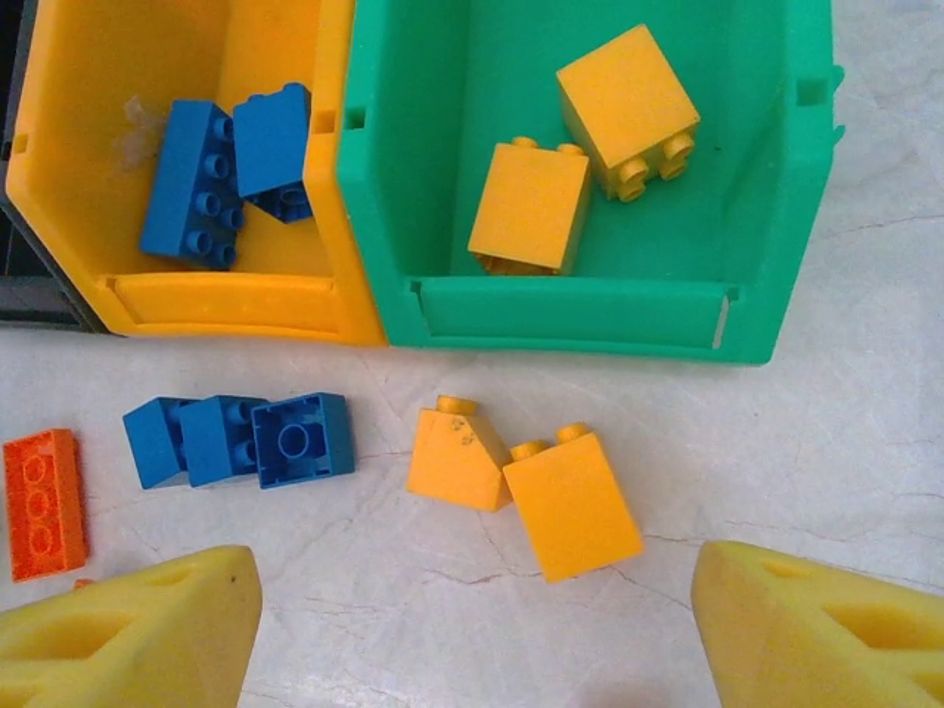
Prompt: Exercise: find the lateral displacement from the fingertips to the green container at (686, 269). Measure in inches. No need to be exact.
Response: right 3 in

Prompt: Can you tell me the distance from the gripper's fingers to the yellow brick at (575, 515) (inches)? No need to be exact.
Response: 4 in

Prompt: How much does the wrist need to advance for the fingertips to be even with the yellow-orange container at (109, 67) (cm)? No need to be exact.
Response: 17 cm

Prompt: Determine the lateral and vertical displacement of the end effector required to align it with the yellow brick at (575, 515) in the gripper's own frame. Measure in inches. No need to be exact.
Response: right 1 in, down 2 in

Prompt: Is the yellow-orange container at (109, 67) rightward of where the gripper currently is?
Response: nope

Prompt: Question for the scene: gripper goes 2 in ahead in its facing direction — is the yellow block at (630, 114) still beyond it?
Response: yep

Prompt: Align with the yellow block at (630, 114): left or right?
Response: right

